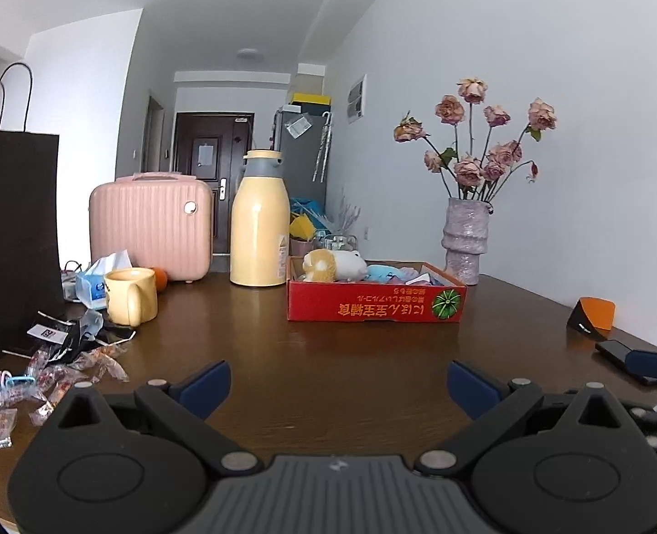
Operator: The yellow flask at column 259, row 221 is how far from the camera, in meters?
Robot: 0.748
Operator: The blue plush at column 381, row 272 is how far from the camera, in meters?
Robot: 0.689
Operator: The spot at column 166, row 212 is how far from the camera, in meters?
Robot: 0.697
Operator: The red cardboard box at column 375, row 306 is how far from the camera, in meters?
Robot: 0.586
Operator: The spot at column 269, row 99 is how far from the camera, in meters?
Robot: 4.613
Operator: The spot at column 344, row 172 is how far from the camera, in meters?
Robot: 2.849
